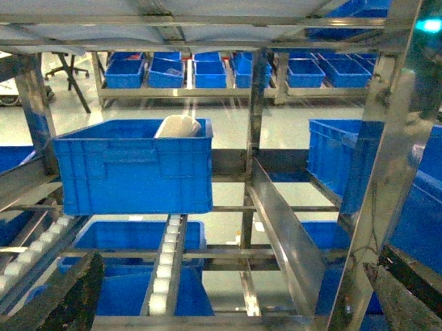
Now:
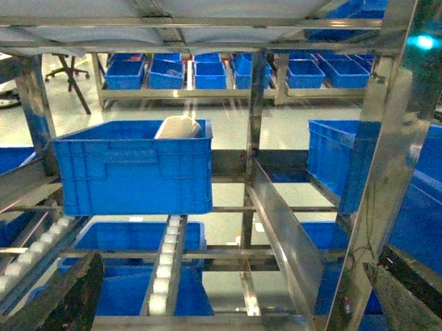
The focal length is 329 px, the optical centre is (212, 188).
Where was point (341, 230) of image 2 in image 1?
[342, 230]
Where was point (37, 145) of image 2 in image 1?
[37, 144]
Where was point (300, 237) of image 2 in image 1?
[301, 237]
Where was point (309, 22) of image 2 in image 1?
[311, 21]
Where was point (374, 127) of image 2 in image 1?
[377, 127]
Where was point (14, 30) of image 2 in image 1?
[14, 28]
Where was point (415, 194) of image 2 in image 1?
[417, 194]
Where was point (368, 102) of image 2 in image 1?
[370, 102]
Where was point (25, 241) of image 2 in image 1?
[24, 240]
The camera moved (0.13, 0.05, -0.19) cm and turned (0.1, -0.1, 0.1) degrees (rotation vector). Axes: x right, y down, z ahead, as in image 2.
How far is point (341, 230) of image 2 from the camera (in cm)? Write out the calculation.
Same point in image 1: (342, 230)
Lens distortion: small
Corrected for the turn = (342, 230) rotated by (-0.1, 0.1, -0.1) degrees = (343, 230)
Shift in x = 343 - 341 = 2 px, too small to triangulate
Depth ≈ 31.3 cm
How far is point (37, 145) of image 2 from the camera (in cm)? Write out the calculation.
Same point in image 1: (37, 144)
Lens distortion: small
Corrected for the turn = (37, 144) rotated by (-0.1, 0.1, -0.1) degrees = (38, 145)
Shift in x = 38 - 37 = 1 px, too small to triangulate
Depth ≈ 101.9 cm
